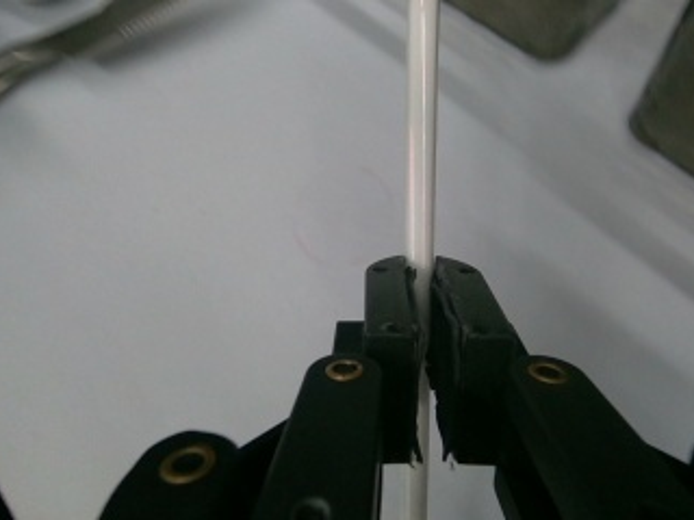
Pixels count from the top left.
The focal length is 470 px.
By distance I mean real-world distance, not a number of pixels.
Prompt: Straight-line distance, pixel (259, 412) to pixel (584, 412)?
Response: 5 inches

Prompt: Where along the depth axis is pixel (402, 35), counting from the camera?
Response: 7 inches

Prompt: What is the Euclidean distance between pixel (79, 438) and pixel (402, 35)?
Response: 8 inches

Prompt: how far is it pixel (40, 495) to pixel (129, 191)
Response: 5 inches

